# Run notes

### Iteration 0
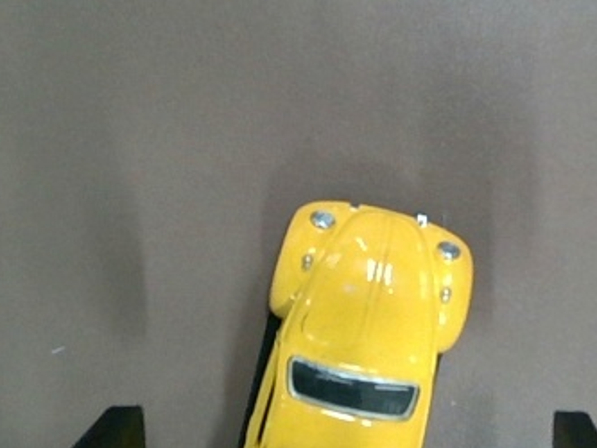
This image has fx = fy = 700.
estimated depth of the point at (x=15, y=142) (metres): 0.19

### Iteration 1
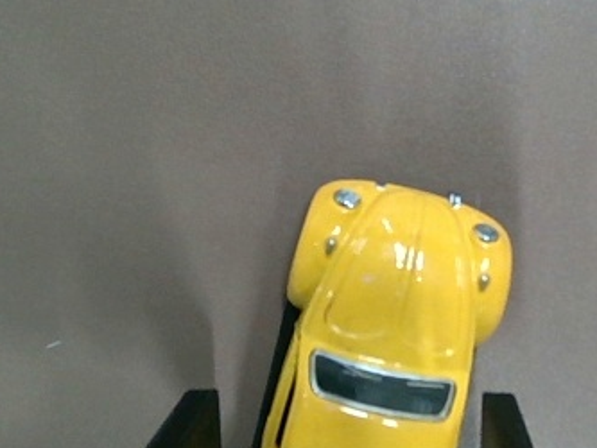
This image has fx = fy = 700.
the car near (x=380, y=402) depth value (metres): 0.13

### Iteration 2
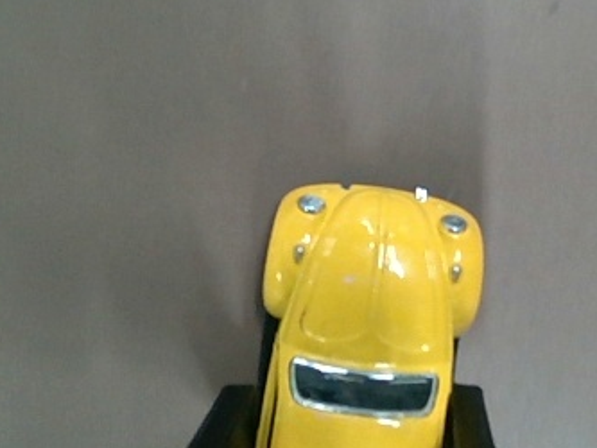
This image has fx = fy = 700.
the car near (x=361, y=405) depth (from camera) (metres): 0.13
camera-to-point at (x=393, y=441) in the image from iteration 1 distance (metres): 0.13
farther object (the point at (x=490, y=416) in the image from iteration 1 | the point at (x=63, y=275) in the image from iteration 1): point at (x=63, y=275) in the image from iteration 1
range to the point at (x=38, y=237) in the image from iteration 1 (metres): 0.17
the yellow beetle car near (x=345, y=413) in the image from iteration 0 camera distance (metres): 0.15
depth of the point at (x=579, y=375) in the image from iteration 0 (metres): 0.18
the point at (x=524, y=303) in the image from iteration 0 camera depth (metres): 0.18
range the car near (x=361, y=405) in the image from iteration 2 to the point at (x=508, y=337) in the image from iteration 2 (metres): 0.05
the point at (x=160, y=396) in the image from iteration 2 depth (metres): 0.17
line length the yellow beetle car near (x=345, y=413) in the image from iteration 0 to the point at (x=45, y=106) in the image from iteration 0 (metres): 0.11
